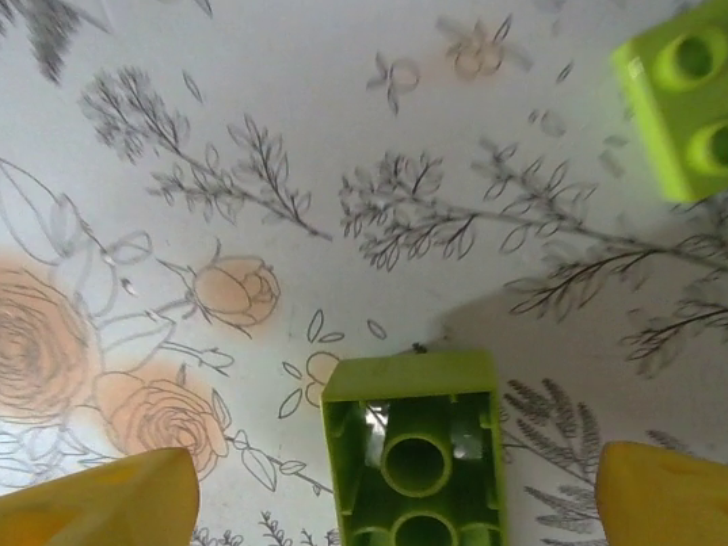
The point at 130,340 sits 12.4 centimeters from the camera.
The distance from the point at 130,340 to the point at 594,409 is 10.5 centimeters.
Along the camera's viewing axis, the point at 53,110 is 11.6 centimeters out.
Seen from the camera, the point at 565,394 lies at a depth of 11.2 centimeters.
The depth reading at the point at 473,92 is 10.3 centimeters.
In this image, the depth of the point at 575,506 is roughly 11.7 centimeters.
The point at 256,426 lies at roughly 12.4 centimeters from the camera.
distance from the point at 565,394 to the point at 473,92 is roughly 6.6 centimeters
